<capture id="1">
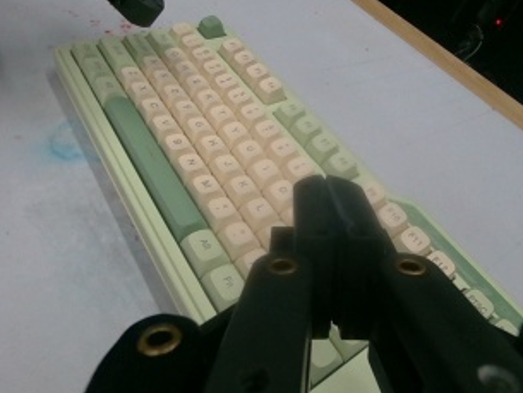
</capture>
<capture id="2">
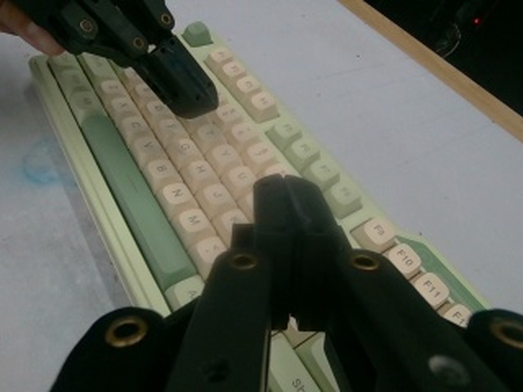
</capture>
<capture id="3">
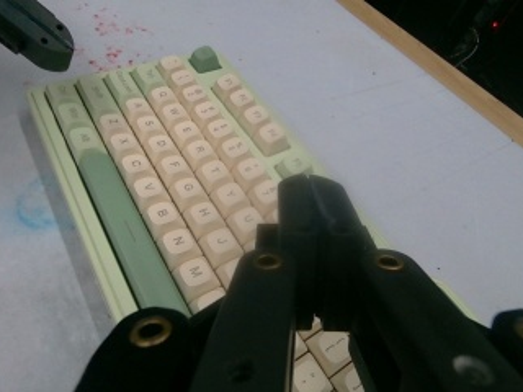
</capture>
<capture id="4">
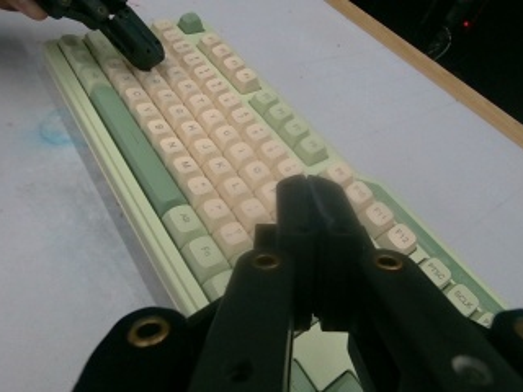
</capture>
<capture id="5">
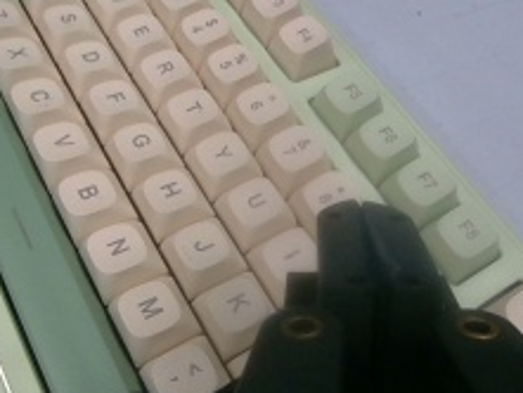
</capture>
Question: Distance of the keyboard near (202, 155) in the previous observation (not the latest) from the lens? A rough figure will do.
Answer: 0.23 meters

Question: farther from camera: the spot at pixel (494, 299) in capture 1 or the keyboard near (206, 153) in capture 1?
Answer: the keyboard near (206, 153) in capture 1

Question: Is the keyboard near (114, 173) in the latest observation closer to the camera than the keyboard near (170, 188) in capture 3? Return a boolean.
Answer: true

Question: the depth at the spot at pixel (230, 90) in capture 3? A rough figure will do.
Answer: 0.25 meters

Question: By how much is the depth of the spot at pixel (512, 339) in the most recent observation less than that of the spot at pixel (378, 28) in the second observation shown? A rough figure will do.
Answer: 0.41 meters

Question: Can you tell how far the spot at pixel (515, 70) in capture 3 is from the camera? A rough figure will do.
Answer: 1.52 meters

